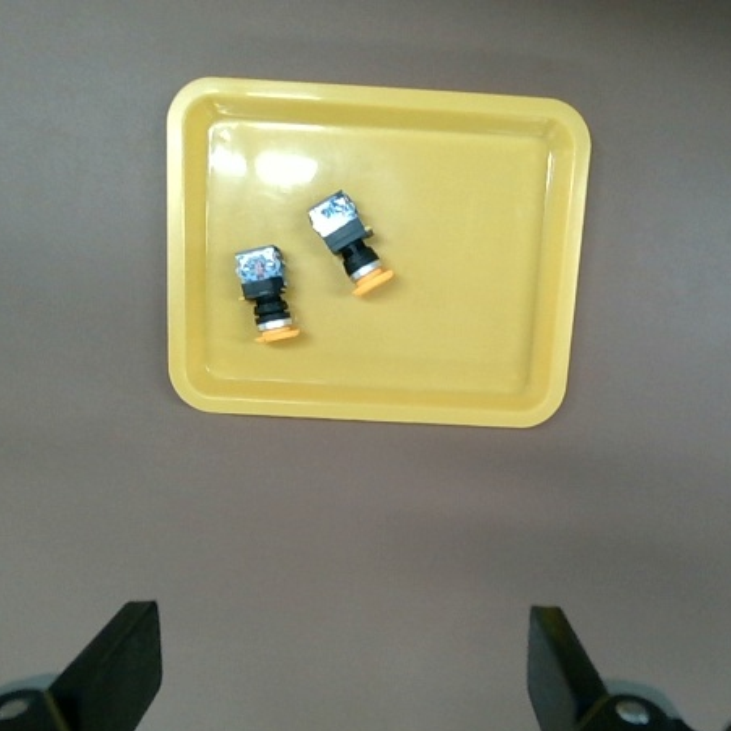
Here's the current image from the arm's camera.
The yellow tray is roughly 13.1 in across.
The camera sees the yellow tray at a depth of 20.6 in.
